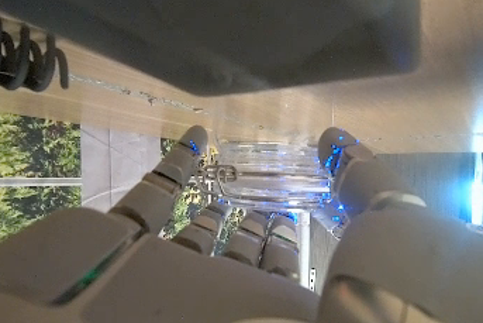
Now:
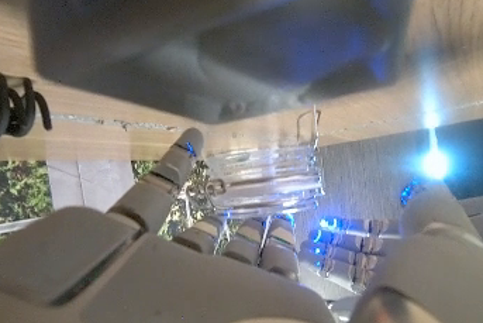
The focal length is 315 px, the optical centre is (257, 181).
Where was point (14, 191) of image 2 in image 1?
[47, 148]
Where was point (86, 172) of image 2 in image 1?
[117, 142]
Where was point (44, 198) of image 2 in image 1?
[73, 159]
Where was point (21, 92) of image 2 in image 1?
[44, 47]
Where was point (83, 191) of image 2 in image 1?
[112, 160]
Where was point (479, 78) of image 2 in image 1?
out of view
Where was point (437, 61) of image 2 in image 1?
out of view
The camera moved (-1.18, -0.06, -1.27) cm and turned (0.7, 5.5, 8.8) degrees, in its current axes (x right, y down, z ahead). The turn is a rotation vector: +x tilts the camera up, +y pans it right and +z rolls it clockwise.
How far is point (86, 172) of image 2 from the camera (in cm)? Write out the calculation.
Same point in image 1: (117, 142)
Lens distortion: small
With the camera's turn undone = (117, 142) rotated by (-0.7, -5.5, -8.8) degrees = (75, 169)
Parallax in x = 75 − 86 = -11 px
Pixels from centre = 75 − 257 = -182 px
Depth = (focal length × move right − pixels from centre × move ahead) / parallax = (315 × (-1.18) − (-182) × (-1.27)) / (-11) = (-371.7 − 231.14) / (-11) = -602.84 / (-11) = 54.8 cm
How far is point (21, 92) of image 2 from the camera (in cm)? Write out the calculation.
Same point in image 1: (44, 47)
Lens distortion: small, but non-square pixels can throw off triangulation
Estimated depth ≈ 17.5 cm
